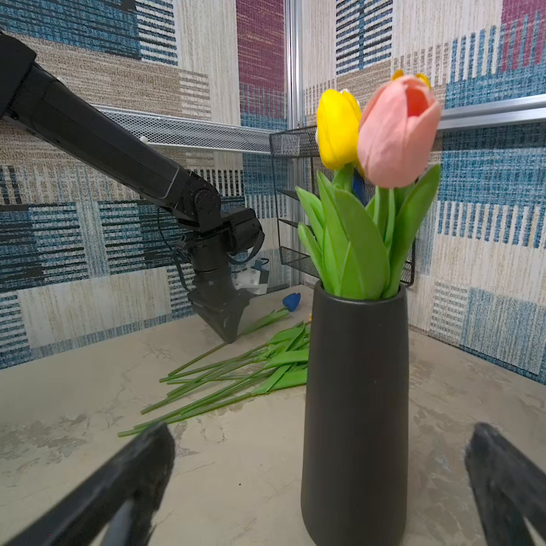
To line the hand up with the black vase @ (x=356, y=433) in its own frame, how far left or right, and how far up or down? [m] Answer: 0.029 m to the right; 0.113 m down
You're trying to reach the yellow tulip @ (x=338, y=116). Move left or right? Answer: Right
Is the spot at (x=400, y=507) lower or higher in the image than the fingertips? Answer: Lower
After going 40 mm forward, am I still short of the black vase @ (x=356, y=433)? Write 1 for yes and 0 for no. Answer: 1
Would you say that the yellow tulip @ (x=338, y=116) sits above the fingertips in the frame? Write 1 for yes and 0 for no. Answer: 1
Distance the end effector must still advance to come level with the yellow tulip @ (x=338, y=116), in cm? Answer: 14.1 cm
